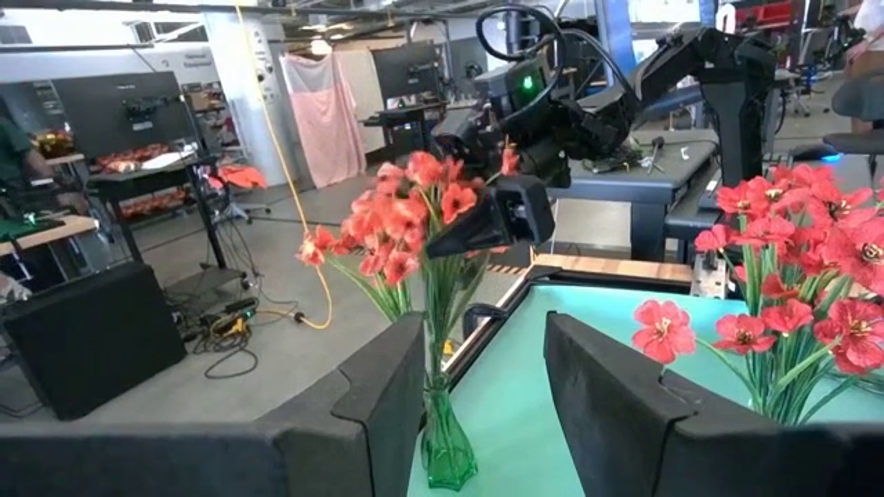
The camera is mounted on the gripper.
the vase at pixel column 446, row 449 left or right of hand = left
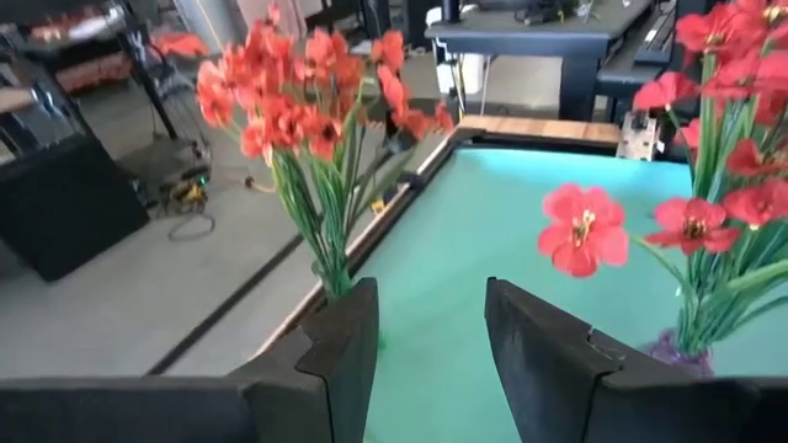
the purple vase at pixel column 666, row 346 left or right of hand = right
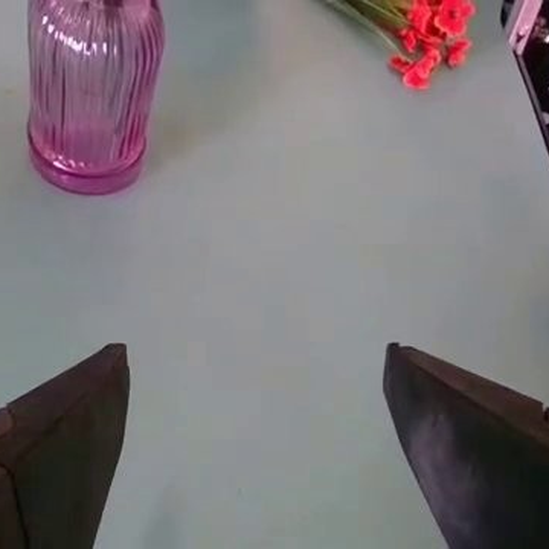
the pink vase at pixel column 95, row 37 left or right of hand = left
